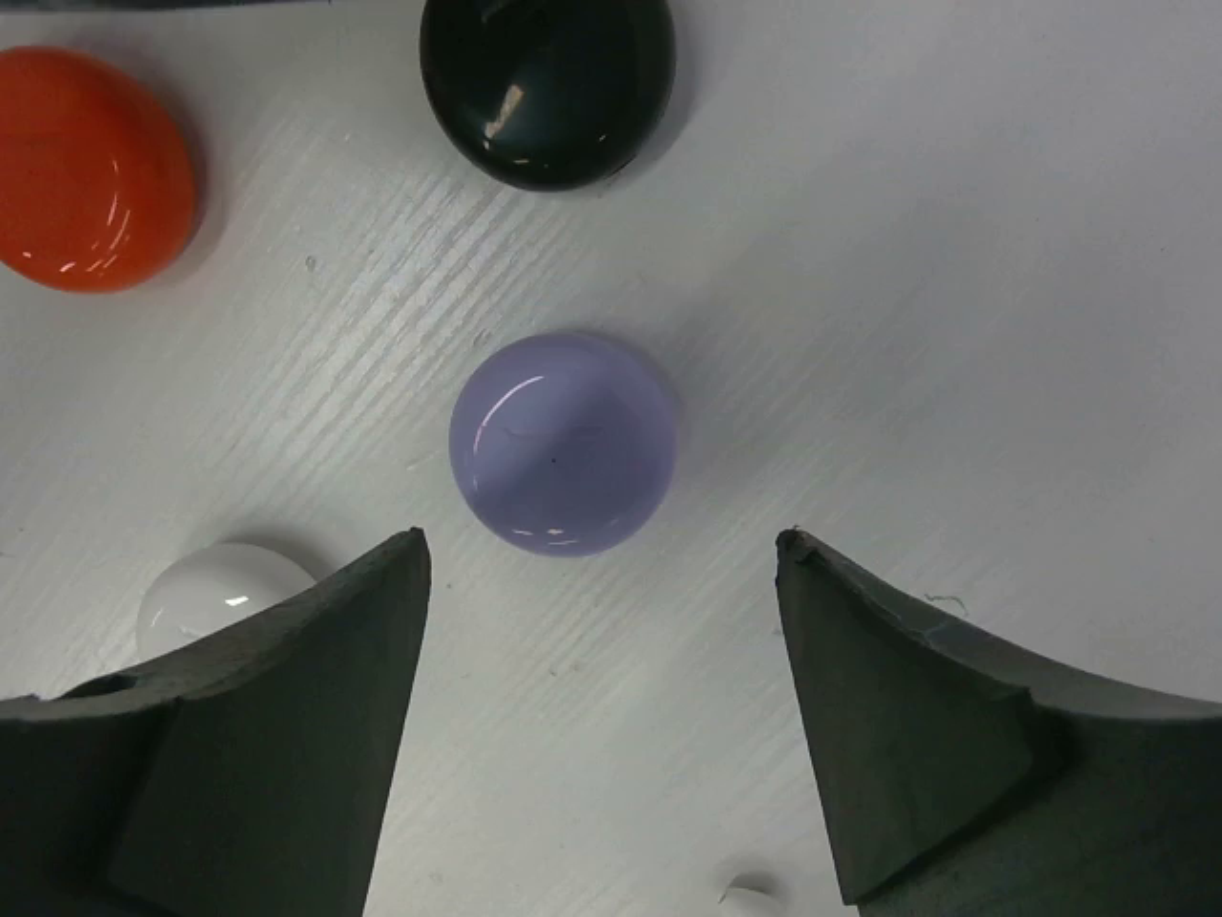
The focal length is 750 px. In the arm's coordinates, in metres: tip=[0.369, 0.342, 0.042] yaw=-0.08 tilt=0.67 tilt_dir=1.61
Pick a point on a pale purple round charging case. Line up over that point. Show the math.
Pale purple round charging case: at (562, 425)
Spot straight below the gripper: (605, 532)
Gap right in the picture ≈ -0.009 m
Gap up in the picture ≈ 0.022 m
Picture right, in the arm's axes = (cos(yaw), sin(yaw)) = (cos(-0.08), sin(-0.08)) = (0.997, -0.080)
Picture up, in the arm's axes = (-sin(yaw), cos(yaw)) = (0.080, 0.997)
Move = gap right × picture right + gap up × picture up = -0.009 × (0.997, -0.080) + 0.022 × (0.080, 0.997) = (-0.007, 0.023) m
Target = tip + move = (0.369, 0.342) + (-0.007, 0.023) = (0.362, 0.365) m
Length of the move = √((-0.007)² + 0.023²) = 0.024 m
Already lined up (within 0.02 m)? 0.024 ≥ 0.02, so no
